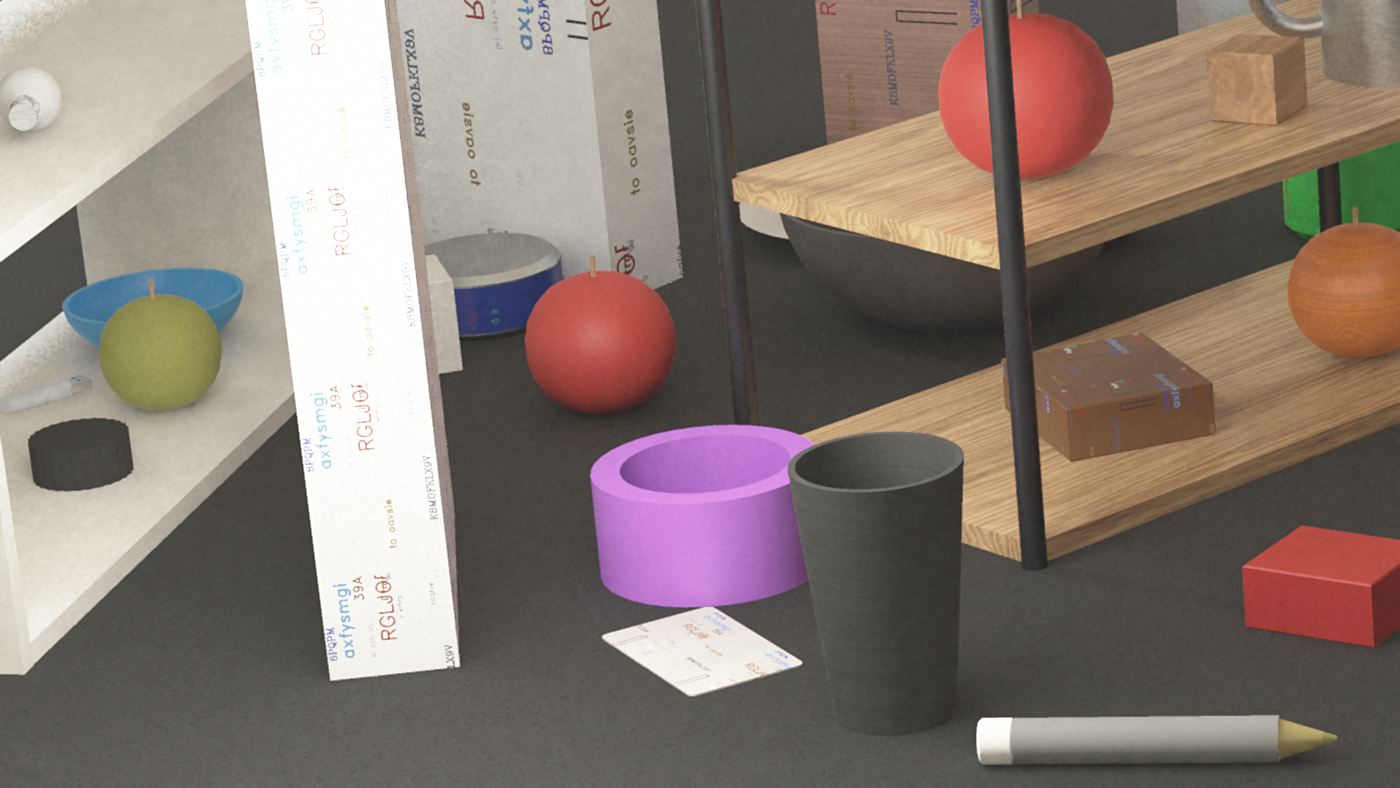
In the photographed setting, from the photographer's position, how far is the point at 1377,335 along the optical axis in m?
2.23

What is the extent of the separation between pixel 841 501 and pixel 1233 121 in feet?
1.32

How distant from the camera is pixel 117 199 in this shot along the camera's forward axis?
2.54 m

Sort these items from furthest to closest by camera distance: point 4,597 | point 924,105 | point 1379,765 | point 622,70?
point 924,105, point 622,70, point 4,597, point 1379,765

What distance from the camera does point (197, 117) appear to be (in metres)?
2.51

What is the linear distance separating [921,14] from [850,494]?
800 mm

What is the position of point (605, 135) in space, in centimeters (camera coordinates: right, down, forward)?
(-4.9, -13.4, 245.3)

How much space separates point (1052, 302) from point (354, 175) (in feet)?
1.90

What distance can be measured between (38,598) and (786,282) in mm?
534

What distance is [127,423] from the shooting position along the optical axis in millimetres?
2335

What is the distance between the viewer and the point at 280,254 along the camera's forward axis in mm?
1949

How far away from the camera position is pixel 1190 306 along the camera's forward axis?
2.36 metres

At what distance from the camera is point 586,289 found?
2.29 meters

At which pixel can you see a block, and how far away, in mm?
(1326, 587), 1944 mm

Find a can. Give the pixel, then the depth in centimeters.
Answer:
(497, 280), 243.2 centimeters

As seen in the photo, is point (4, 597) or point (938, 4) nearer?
point (4, 597)

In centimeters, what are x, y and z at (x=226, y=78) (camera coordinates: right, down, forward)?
(-22.8, -15.2, 227.1)

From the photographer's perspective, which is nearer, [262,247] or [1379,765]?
[1379,765]

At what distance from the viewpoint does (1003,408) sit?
223.7cm
